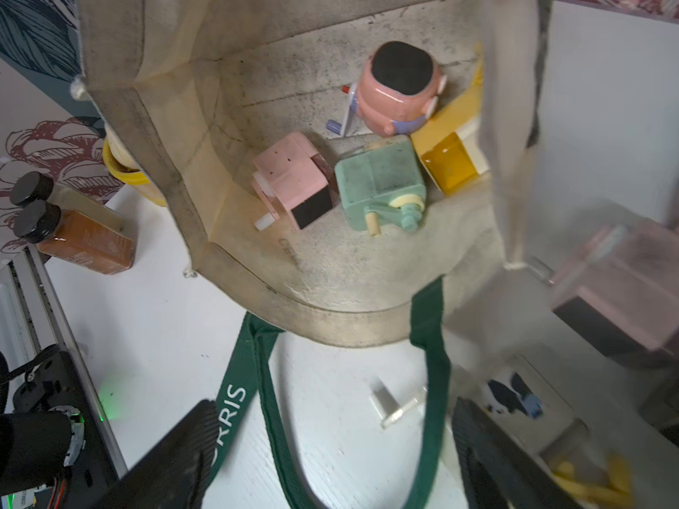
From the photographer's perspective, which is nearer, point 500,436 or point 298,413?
point 500,436

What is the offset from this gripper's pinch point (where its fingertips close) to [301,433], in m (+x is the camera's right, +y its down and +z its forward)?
(-0.033, 0.098, 0.159)

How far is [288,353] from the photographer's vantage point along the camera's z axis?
0.28 m

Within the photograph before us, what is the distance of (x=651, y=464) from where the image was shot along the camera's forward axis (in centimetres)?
19.7

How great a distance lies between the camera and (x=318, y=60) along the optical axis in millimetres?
306

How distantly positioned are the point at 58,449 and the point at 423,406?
0.35 metres

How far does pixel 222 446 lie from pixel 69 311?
28.9 centimetres

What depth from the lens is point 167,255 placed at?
36.5cm

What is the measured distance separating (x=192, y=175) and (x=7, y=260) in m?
0.47

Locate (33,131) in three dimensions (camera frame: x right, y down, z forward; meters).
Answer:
(-0.418, -0.156, 0.381)

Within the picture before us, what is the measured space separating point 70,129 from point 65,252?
0.21m

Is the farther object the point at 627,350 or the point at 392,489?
the point at 392,489

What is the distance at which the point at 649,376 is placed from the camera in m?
0.21

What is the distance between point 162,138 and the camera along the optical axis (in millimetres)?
181

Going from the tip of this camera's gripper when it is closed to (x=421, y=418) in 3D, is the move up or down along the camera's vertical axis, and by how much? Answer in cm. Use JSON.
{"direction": "down", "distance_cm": 7.6}

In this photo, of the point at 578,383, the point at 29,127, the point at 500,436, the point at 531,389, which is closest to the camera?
the point at 500,436

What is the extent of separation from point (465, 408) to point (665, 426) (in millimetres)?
207

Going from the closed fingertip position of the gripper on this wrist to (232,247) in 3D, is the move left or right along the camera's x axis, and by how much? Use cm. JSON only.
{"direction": "left", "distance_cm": 8.9}

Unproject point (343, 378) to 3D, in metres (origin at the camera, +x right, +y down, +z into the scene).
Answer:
(0.003, 0.106, 0.263)

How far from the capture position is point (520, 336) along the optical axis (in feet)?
0.79

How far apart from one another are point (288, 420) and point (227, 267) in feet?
0.47

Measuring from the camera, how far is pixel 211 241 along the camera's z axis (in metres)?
0.22

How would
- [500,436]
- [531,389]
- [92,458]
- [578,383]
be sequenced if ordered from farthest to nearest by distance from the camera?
[92,458] → [578,383] → [531,389] → [500,436]

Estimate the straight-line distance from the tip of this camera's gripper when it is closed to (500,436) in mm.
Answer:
48

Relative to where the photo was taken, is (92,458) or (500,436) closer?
(500,436)

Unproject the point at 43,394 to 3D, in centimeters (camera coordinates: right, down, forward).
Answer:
(-32.8, 14.5, 31.2)

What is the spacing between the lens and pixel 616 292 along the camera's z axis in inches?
7.48
